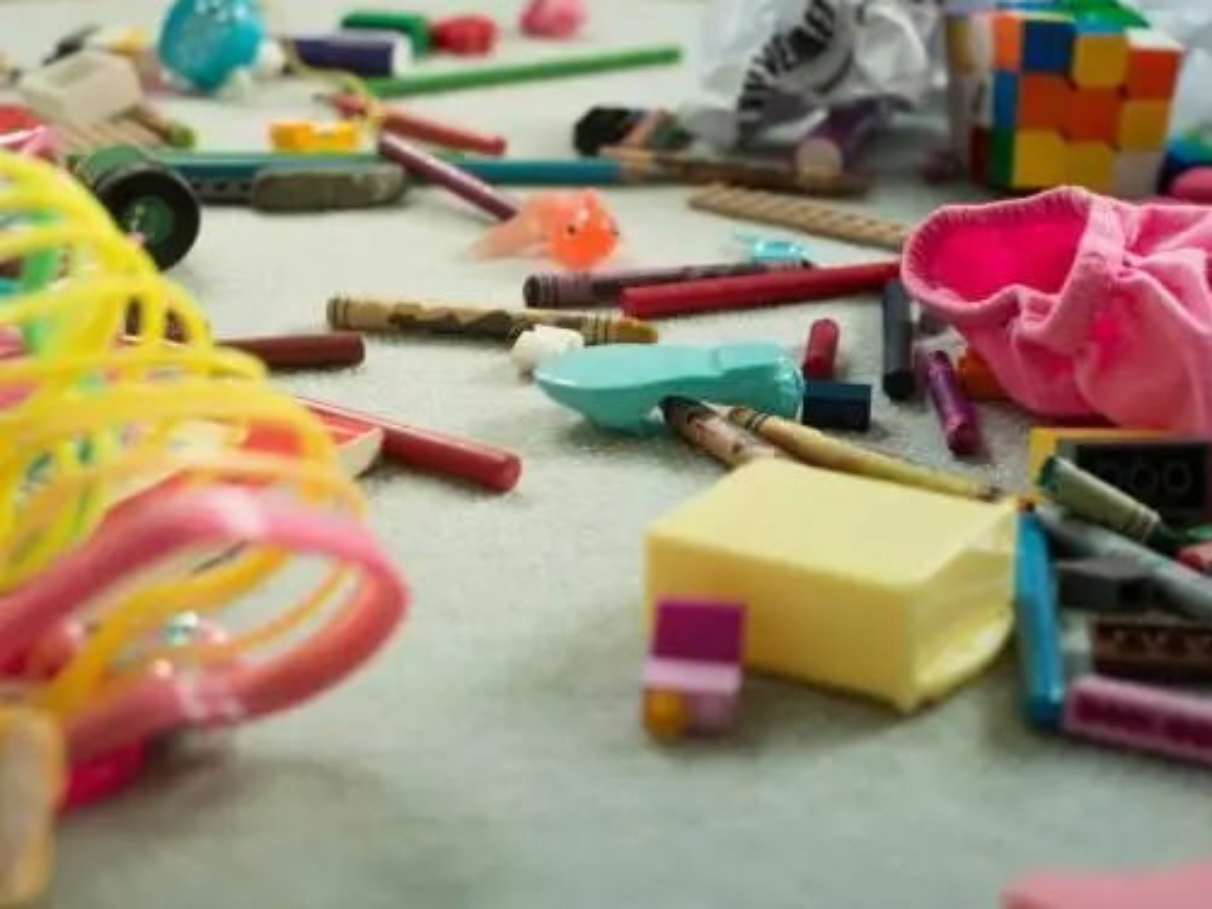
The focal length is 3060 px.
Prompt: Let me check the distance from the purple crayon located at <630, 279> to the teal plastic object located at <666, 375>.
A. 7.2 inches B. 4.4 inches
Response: B

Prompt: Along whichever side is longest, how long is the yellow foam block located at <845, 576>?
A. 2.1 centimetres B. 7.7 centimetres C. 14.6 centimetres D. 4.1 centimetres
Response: B

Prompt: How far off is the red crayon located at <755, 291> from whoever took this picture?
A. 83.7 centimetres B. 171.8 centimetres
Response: A

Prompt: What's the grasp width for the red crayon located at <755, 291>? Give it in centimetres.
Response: 0.8 centimetres

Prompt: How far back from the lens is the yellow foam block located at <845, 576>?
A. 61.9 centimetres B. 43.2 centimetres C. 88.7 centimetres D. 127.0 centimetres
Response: A

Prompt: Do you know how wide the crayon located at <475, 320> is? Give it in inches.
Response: 0.3 inches

